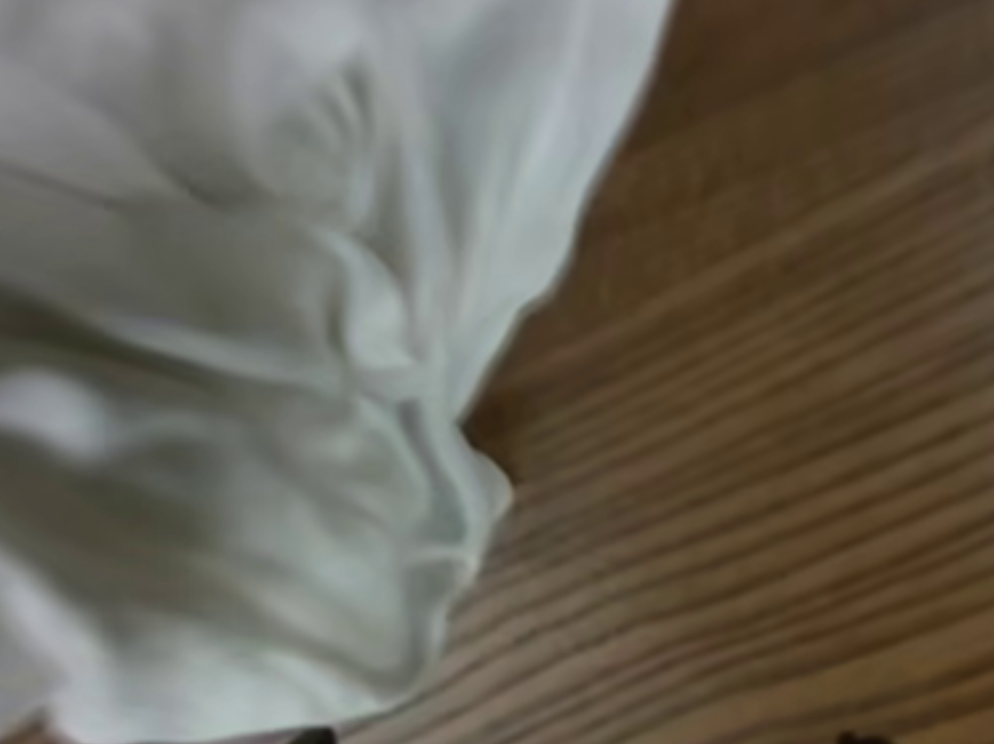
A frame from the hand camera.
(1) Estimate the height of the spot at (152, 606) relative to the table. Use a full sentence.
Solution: The spot at (152, 606) is 1.9 cm above the table.
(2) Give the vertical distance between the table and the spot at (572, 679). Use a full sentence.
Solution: Measured up from the table, the spot at (572, 679) is at 0.0 cm.
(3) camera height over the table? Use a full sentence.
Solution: The camera is 17.3 cm above the table.
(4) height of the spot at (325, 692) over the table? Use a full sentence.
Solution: Relative to the table, the height of the spot at (325, 692) is 1.5 cm.
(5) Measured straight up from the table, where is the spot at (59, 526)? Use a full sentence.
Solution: Measured up from the table, the spot at (59, 526) is at 1.5 cm.
